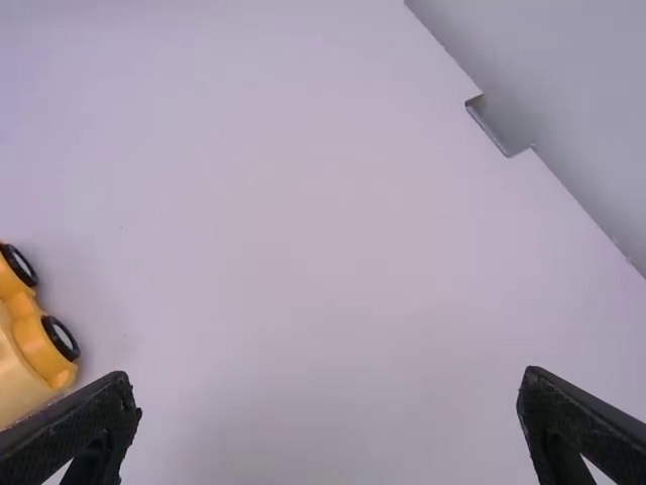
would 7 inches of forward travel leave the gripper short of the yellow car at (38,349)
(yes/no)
no
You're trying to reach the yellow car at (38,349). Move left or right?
left
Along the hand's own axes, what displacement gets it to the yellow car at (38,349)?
5.3 inches left, 2.0 inches down and 2.9 inches forward
